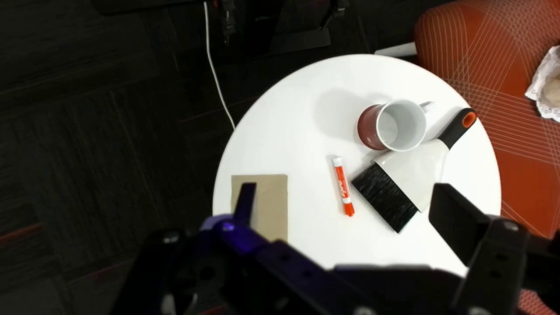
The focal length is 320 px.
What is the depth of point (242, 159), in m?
0.606
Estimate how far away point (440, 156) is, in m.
0.633
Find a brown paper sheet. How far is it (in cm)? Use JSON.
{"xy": [269, 219], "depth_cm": 61.8}
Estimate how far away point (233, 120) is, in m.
1.292
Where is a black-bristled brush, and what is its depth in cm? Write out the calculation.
Position in the image: (395, 183)
Endpoints: (374, 208), (476, 115)
Size in the image = √((476 − 374)² + (208 − 115)²) = 138 px
Physical size ≈ 28.1 cm
Depth = focal length × physical size ÷ size in the image = 320 × 28.1 ÷ 138 = 65.2 cm
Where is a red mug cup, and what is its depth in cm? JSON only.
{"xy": [391, 123], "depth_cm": 63.9}
